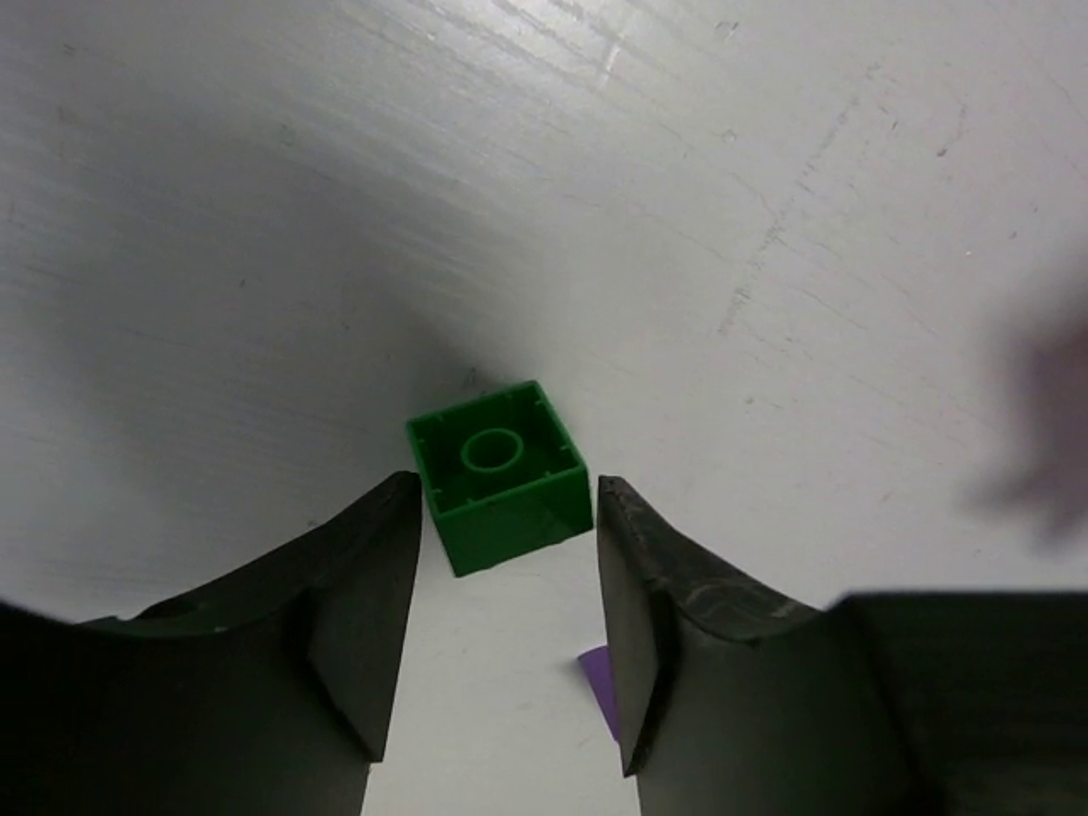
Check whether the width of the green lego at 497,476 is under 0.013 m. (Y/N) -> N
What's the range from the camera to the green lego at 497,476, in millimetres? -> The green lego at 497,476 sits about 133 mm away.
